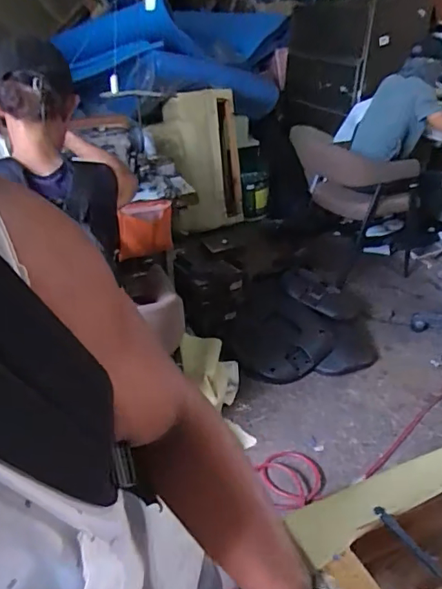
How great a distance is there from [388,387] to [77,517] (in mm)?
1890

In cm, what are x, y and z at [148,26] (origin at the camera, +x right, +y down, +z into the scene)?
(-37.4, -135.2, 261.8)

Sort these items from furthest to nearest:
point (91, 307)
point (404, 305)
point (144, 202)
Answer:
point (404, 305), point (144, 202), point (91, 307)

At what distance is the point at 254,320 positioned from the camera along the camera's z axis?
2.120 meters

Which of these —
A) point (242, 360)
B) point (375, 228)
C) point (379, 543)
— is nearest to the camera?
point (379, 543)

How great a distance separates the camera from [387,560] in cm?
82.3

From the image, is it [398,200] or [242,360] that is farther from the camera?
[398,200]

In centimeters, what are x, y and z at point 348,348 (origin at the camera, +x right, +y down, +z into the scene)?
(53.1, 23.4, 207.1)

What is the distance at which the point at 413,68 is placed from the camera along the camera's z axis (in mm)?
2381

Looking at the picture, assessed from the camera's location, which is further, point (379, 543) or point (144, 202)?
point (144, 202)

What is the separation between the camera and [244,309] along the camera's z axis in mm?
2123

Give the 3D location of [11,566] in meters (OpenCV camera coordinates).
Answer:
(-0.087, 0.112, 0.190)

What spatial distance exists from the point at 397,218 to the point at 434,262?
0.317m

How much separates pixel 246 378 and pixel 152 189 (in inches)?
32.03

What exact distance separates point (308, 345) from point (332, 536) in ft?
4.628

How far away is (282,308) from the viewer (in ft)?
7.121

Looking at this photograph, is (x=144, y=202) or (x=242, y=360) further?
(x=242, y=360)

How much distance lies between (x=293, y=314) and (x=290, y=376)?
0.962 ft

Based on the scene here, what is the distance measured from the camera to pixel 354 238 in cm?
288.2

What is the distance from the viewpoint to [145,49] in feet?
8.697

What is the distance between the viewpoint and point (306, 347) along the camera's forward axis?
2.075 metres

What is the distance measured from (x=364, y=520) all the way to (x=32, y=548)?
0.637m

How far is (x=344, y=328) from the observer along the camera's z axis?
2132 millimetres
